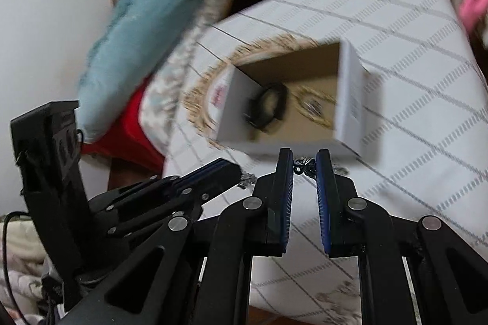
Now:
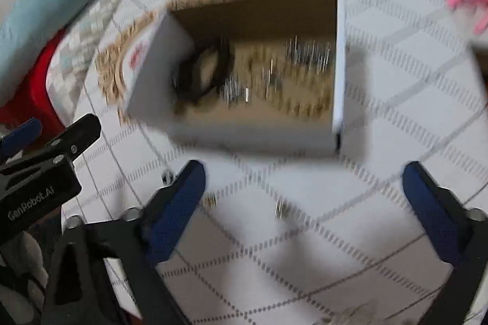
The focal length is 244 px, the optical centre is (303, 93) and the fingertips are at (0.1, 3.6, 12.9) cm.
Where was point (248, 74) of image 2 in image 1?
[298, 105]
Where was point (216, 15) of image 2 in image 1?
[269, 66]
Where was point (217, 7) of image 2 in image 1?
[268, 60]
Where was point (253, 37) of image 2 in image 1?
[299, 78]
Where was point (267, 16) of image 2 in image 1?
[304, 63]
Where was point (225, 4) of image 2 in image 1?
[273, 58]
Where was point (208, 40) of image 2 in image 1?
[267, 84]
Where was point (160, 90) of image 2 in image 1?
[239, 121]
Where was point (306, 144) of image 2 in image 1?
[333, 152]
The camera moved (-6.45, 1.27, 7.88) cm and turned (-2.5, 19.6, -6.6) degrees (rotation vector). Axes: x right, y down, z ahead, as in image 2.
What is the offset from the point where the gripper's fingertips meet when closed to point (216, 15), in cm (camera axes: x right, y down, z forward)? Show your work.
Match in image 1: (269, 66)
Lens distortion: too large to triangulate
Depth ≈ 22.2 cm
Right of the camera ≈ -8.6 cm
Down from the camera ≈ -7.7 cm
From the fingertips = (right, down, depth) − fingertips = (-8.6, -7.7, 22.2) − (0.1, 3.6, 12.9) = (-8.7, -11.3, 9.3) cm
Between the fingers? no
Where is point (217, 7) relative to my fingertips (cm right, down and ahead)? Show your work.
Match in image 1: (268, 60)
Lens distortion: too large to triangulate
Depth ≈ 21.1 cm
Right of the camera ≈ -8.2 cm
Down from the camera ≈ -8.2 cm
From the fingertips = (right, down, depth) − fingertips = (-8.2, -8.2, 21.1) − (0.1, 3.6, 12.9) = (-8.3, -11.8, 8.2) cm
Between the fingers? no
